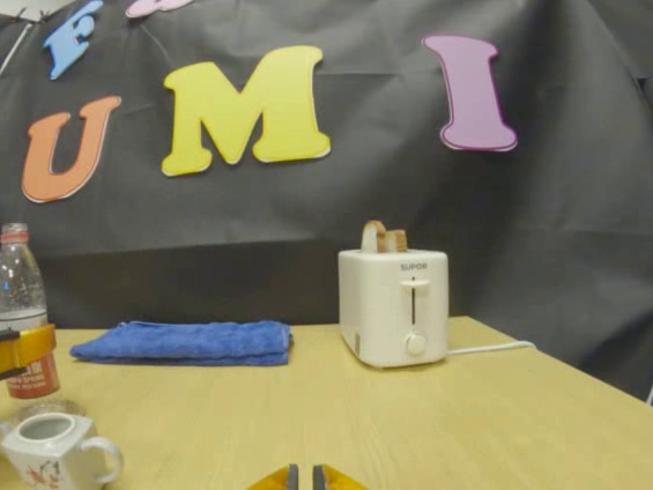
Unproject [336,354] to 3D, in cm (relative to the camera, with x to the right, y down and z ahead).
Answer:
(1.7, 18.7, 53.7)

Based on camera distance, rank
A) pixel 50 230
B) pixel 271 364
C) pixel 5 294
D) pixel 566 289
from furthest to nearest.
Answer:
1. pixel 50 230
2. pixel 566 289
3. pixel 271 364
4. pixel 5 294

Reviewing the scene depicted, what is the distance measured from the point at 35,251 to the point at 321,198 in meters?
0.73

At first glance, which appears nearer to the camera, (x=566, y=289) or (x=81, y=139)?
(x=566, y=289)

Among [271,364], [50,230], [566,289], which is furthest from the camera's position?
[50,230]

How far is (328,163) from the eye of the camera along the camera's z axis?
2.326 ft

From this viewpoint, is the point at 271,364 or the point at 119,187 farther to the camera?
the point at 119,187

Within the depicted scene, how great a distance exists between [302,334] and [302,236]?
0.21 m

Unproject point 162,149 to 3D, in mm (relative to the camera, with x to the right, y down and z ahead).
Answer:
(-359, -256, 749)

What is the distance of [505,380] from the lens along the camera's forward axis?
0.39m

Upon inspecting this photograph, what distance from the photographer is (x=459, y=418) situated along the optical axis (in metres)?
0.30

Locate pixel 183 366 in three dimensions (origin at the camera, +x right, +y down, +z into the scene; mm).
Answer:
(-209, 195, 479)

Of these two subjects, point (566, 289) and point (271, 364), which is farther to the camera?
point (566, 289)

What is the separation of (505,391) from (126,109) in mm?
1000

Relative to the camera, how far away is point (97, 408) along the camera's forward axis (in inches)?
12.44

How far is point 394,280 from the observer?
45.9 cm

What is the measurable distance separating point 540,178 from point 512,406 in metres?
0.53

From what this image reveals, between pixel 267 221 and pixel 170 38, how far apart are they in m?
0.67

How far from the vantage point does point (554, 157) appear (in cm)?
63.4

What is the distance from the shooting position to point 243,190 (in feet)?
2.37

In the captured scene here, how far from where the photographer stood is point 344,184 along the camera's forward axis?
70.1cm

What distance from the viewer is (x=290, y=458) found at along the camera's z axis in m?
0.25

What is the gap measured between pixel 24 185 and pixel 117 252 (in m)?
0.43
